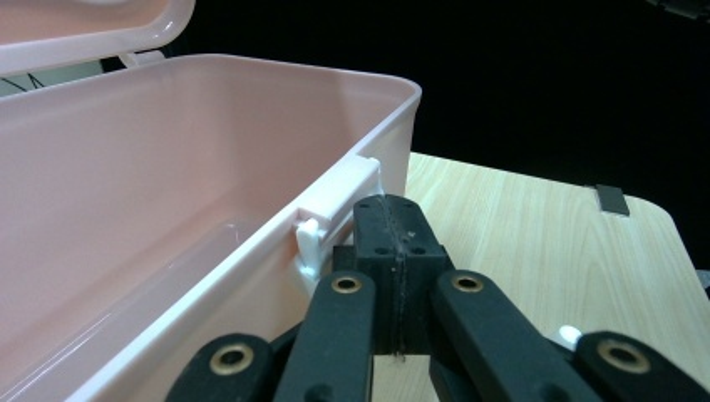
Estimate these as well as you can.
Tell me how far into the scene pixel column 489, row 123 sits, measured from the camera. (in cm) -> 84.4 centimeters
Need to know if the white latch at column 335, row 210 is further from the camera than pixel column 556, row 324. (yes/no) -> no
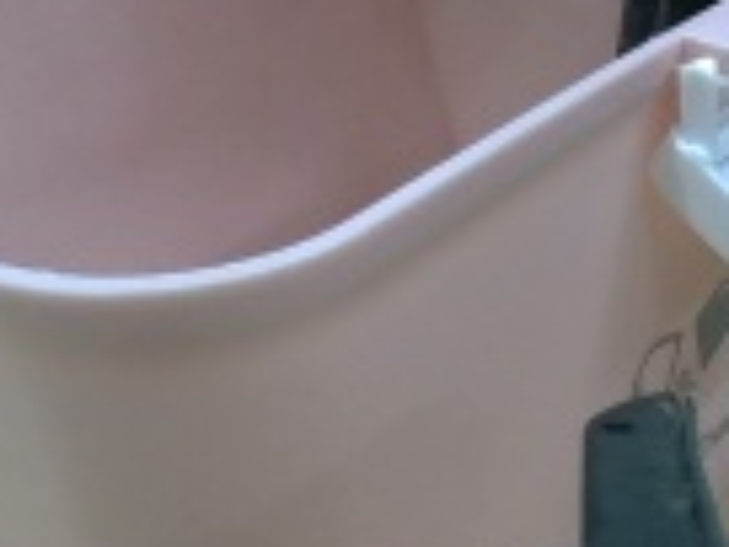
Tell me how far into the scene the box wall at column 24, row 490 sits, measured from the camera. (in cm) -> 13.8 centimeters
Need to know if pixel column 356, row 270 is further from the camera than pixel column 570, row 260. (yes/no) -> no
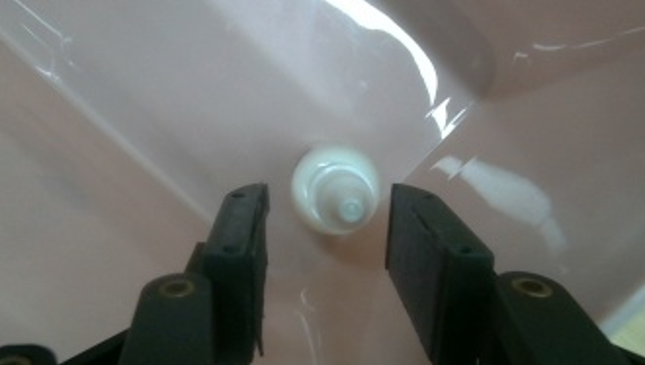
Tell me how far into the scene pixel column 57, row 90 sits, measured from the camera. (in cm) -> 17.4 centimeters
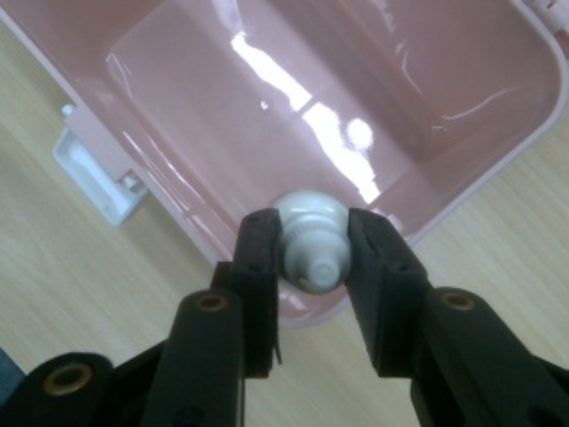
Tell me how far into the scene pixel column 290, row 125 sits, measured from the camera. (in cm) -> 27.3 centimeters
